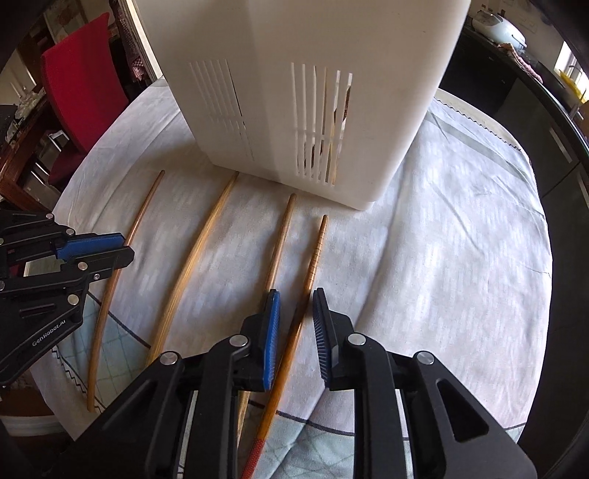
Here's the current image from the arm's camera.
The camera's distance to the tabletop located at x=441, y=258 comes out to 133mm.
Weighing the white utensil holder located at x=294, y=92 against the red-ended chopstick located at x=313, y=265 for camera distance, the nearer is the white utensil holder.
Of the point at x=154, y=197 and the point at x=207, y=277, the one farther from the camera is the point at x=154, y=197.
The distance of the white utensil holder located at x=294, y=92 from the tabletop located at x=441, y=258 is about 137mm.
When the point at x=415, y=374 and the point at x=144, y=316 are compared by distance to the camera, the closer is the point at x=415, y=374.
